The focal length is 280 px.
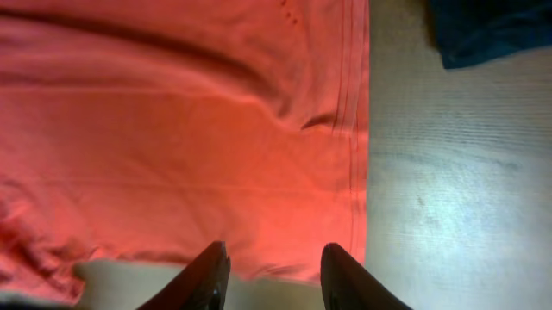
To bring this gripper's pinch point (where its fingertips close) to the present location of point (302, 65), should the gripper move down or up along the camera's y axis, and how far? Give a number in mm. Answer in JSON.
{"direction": "up", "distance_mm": 103}

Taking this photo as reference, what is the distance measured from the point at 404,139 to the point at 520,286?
0.643 ft

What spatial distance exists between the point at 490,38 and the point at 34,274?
601mm

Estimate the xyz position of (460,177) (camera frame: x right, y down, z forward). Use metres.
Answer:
(0.155, 0.020, 0.230)

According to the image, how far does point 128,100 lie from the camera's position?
0.265m

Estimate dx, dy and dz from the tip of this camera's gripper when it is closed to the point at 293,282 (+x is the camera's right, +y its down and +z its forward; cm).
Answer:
(2.4, 11.9, 24.0)

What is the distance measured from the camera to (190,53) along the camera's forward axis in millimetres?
231

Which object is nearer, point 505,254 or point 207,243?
point 505,254

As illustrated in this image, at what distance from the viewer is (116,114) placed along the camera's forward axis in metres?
0.275

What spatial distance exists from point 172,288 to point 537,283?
34.9cm

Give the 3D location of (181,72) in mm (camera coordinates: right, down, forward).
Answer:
(-79, -70, 240)

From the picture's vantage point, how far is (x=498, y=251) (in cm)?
25.4

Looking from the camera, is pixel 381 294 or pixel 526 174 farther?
pixel 526 174

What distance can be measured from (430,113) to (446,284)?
0.627ft

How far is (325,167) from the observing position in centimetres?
25.2

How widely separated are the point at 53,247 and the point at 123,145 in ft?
0.794

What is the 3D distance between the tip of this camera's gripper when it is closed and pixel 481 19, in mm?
158

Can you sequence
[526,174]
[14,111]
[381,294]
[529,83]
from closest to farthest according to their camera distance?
[381,294] → [529,83] → [526,174] → [14,111]

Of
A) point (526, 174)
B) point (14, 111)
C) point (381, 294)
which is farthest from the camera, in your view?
point (14, 111)

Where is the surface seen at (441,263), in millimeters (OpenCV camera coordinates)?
(166, 109, 275)

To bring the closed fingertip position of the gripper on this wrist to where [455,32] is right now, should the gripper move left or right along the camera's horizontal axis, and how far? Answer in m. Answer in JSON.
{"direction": "right", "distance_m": 0.099}

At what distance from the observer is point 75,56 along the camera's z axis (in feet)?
0.839

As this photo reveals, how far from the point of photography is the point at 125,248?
371 millimetres

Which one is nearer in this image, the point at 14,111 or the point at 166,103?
the point at 166,103

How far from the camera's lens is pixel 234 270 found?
1.120ft

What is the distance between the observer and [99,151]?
0.989 ft

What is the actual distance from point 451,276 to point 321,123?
0.210 meters
